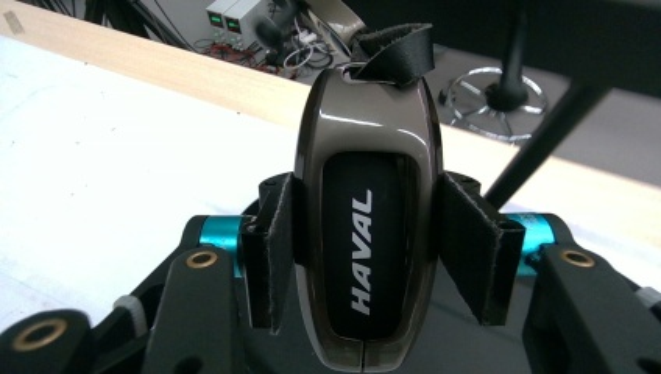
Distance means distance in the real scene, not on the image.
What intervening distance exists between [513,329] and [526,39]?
0.19m

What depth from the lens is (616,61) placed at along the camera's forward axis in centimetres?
10.2

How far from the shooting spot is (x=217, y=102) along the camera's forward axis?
14.49 inches

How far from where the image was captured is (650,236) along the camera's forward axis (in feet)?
0.90

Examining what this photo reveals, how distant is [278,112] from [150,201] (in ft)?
0.50

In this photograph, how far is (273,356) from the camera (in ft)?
0.70

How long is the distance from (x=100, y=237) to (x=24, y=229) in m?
0.06

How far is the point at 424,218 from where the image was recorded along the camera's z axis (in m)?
0.09

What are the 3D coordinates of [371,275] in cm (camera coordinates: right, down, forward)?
(1.1, 2.4, 9.2)

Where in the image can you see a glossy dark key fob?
(365,164)

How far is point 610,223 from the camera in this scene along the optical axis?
0.28 m

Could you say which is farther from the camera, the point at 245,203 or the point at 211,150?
the point at 211,150

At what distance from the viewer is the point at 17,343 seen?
0.151 ft

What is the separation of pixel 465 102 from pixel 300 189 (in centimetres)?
136.3

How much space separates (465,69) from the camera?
1.49m

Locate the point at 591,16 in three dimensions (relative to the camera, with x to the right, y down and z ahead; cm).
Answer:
(7.5, -4.9, 9.7)

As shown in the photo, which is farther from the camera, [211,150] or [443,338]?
[211,150]
